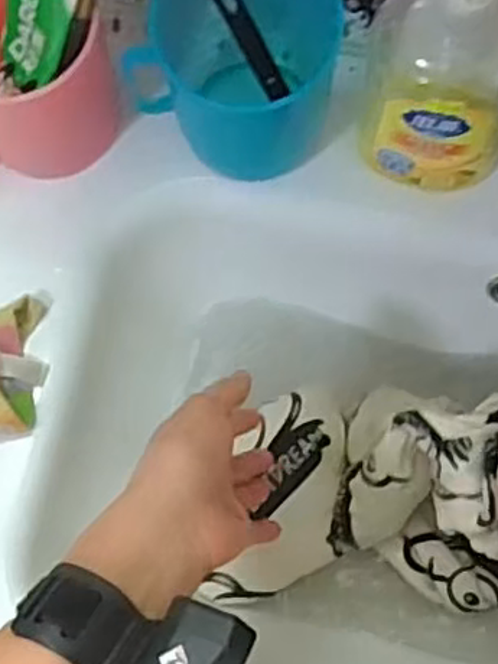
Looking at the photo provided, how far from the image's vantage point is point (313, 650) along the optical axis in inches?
22.07

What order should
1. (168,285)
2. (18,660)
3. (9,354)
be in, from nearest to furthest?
1. (18,660)
2. (9,354)
3. (168,285)

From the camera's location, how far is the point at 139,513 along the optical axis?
368 mm

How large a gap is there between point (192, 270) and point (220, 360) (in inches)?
2.57

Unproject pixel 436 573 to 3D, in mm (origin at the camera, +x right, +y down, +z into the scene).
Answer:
(126, 162, 571)

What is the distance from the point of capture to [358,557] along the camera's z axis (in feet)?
1.901

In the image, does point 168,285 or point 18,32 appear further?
point 168,285

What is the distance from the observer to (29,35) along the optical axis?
53.7cm

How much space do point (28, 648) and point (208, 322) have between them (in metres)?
0.343

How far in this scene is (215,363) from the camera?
61.6cm

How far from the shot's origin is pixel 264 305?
2.075 ft

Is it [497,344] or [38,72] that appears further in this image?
[497,344]

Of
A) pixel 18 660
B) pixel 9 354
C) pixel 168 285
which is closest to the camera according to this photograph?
pixel 18 660

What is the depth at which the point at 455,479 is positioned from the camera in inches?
18.34

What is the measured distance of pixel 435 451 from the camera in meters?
0.476

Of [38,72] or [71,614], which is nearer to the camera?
[71,614]

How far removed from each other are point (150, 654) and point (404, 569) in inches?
11.56

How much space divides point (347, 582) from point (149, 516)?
0.252 metres

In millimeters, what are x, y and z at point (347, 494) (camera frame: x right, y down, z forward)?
(62, 103, 547)

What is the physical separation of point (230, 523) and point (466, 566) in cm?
24.0

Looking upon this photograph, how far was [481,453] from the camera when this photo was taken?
0.459 metres

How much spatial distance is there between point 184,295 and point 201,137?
12.3 centimetres

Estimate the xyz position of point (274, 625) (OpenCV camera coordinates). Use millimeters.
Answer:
(18, 196, 562)
